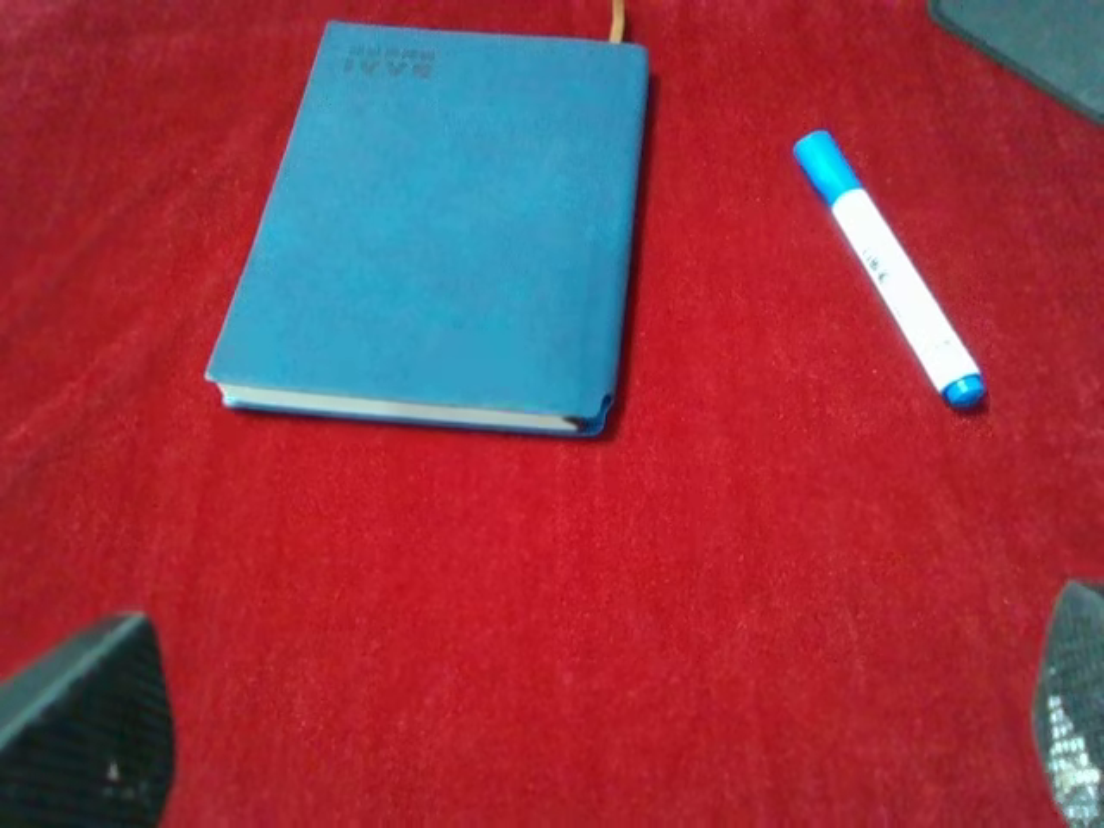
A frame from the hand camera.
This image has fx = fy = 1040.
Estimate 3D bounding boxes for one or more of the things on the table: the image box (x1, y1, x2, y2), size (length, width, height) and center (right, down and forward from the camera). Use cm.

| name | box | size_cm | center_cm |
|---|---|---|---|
| blue and white marker | [794, 131, 985, 409] | [13.9, 1.6, 1.9] | [13.2, -5.9, 42.2] |

